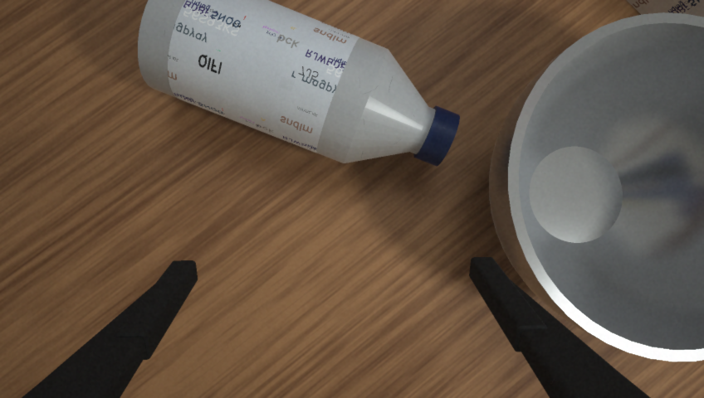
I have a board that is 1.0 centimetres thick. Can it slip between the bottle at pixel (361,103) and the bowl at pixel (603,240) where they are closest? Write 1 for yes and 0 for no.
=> 1
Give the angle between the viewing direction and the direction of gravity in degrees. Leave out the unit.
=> 5
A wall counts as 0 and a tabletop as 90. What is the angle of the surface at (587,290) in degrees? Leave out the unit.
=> 37
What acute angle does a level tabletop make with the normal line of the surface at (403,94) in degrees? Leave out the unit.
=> 54
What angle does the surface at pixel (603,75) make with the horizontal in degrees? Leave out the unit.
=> 62
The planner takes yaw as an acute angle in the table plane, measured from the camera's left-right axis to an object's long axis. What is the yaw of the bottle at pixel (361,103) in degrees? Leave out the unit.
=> 21
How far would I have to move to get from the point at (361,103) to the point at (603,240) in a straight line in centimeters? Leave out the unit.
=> 18.0
